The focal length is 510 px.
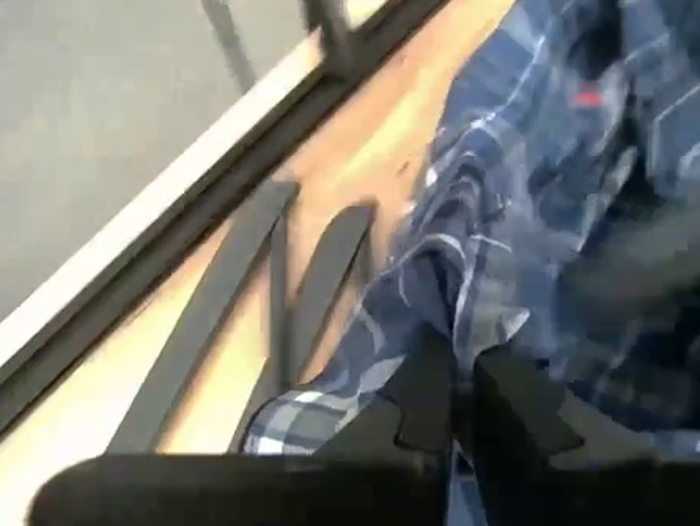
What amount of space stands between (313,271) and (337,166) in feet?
0.210

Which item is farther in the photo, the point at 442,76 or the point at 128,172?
the point at 128,172

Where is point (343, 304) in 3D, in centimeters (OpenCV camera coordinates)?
(-0.2, 2.3, 28.1)

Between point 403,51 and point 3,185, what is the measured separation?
99.0 cm

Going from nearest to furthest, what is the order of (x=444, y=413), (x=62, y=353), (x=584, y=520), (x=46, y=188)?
(x=584, y=520) < (x=444, y=413) < (x=62, y=353) < (x=46, y=188)

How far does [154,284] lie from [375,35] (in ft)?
0.624

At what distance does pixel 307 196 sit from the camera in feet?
0.969

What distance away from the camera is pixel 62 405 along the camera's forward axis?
0.272 meters

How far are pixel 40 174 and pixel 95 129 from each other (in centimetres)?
13.0

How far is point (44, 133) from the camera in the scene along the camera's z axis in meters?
1.060

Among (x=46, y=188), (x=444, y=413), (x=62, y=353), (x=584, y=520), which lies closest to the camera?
(x=584, y=520)

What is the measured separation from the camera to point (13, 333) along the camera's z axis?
0.265 meters

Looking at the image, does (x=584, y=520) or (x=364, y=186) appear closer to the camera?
(x=584, y=520)

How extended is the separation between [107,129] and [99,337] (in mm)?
910

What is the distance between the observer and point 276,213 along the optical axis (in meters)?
0.288

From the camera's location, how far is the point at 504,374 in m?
0.078

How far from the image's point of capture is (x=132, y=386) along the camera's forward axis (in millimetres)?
273

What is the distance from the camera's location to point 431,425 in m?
0.063

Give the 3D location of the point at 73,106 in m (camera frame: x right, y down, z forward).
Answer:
(-0.538, -0.307, 1.073)

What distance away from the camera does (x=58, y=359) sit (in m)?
0.271

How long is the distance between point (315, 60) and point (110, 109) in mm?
919

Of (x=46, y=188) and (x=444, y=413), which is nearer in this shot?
(x=444, y=413)

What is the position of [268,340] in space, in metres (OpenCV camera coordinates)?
(-0.042, 0.042, 0.279)
